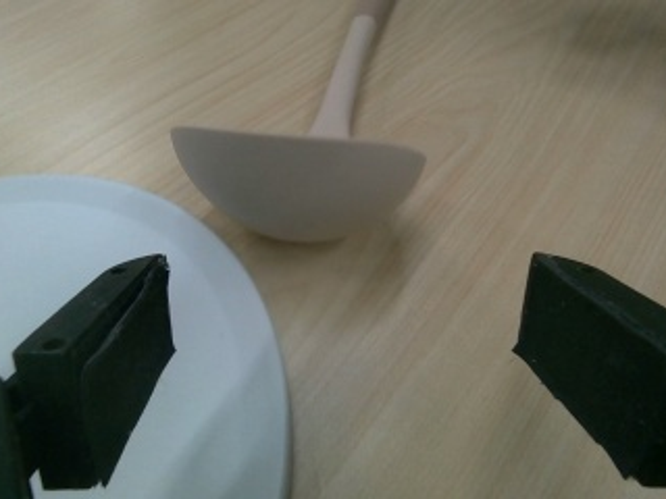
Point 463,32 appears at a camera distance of 277mm.
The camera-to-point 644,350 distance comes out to 69mm.
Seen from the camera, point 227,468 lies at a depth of 118mm.
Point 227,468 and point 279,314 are 54mm apart.
